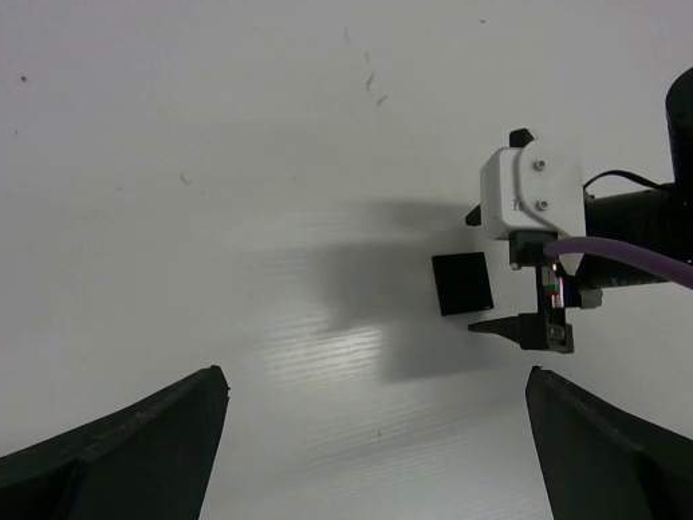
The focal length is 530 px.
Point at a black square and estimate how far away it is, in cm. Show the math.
Position in the image: (463, 283)
Edge pixels: (458, 255), (467, 312)
Size in the image = sqrt((467 - 458)^2 + (312 - 255)^2) = 58 px
True size: about 4.7 cm
Depth = focal length * true size / size in the image = 530 * 4.7 / 58 = 42.9 cm
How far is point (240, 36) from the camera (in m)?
0.380
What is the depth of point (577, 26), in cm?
51.9
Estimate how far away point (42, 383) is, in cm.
30.3
